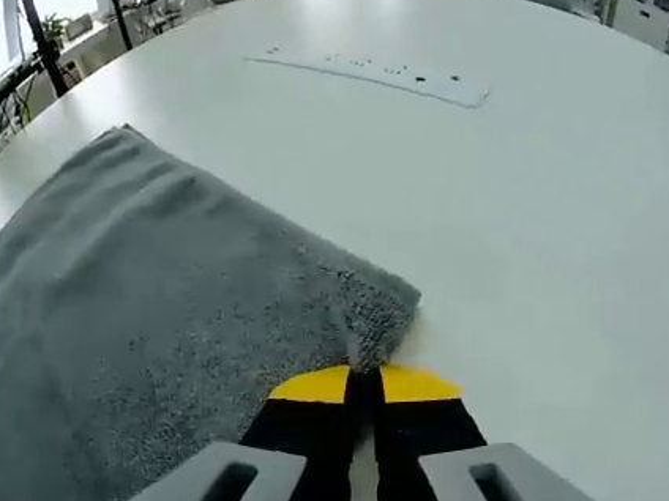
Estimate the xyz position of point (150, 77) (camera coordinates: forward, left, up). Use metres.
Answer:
(0.383, 0.274, 0.241)

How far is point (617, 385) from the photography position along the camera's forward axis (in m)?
0.102

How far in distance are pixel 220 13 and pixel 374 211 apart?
739 mm

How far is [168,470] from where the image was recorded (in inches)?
4.25

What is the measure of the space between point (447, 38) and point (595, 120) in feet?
0.714

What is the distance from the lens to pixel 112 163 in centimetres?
23.0

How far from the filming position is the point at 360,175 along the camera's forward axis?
19.8 cm

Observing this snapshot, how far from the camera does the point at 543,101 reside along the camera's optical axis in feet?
0.768

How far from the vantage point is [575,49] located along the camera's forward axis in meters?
0.317

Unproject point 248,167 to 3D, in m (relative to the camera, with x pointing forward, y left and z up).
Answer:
(0.217, 0.059, 0.055)

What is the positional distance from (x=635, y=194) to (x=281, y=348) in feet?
0.804

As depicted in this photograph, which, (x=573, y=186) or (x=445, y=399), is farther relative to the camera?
(x=573, y=186)

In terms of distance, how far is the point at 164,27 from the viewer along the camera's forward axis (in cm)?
219.6

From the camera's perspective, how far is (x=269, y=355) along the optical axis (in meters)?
0.134

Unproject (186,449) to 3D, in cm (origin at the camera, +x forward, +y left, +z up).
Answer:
(11.4, 6.4, -8.7)

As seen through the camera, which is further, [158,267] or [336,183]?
[336,183]

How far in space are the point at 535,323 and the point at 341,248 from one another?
0.102m

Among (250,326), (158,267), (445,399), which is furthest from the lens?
(158,267)

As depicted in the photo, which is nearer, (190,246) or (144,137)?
(190,246)

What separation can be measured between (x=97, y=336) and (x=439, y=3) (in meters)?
0.663

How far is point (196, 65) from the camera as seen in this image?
14.69 inches

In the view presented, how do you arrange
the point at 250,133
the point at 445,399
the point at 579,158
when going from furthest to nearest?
1. the point at 250,133
2. the point at 579,158
3. the point at 445,399

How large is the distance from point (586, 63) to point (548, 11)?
1.085 feet
